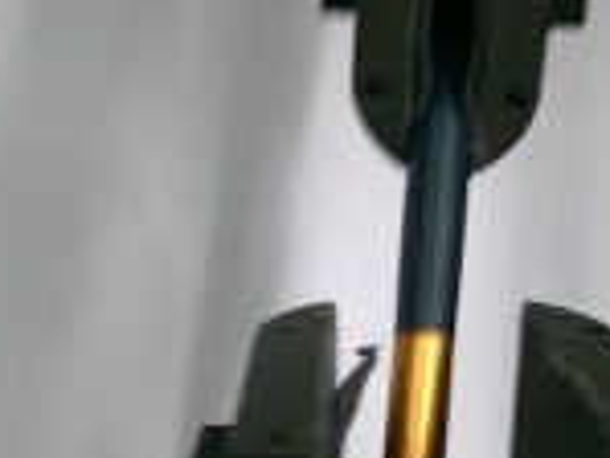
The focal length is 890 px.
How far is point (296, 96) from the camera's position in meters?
0.222

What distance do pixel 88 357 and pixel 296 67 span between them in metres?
0.087

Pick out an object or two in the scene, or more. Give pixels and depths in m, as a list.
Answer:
- slim makeup brush [427,341]: 0.091 m

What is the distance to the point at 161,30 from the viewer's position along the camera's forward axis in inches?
8.95

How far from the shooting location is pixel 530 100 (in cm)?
11.2

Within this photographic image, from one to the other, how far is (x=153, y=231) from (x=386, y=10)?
0.115 meters

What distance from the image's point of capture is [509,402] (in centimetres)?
19.9

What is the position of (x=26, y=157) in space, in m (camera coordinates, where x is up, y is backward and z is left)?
(0.017, -0.217, 0.066)

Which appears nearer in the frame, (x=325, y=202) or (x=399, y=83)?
(x=399, y=83)

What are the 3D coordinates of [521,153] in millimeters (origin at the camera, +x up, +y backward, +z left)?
(18, -218, -53)

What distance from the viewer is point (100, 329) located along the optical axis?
0.204m

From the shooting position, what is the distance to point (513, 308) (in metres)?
0.206

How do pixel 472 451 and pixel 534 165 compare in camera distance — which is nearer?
pixel 472 451

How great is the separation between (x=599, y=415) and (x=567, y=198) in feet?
0.466

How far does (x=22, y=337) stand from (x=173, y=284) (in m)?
0.036

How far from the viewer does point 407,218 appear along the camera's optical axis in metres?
0.099

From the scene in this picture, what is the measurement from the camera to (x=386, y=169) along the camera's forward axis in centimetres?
21.6
